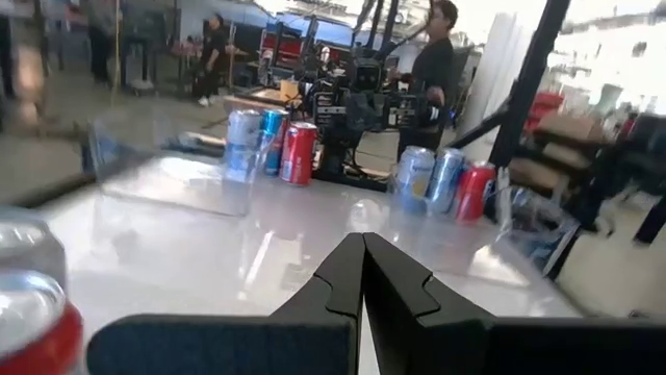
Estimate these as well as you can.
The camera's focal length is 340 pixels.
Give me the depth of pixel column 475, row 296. 0.441 m
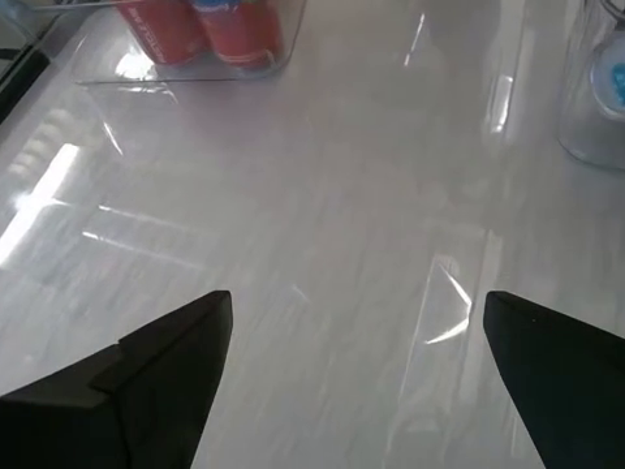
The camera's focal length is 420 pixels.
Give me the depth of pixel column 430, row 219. 0.274 m
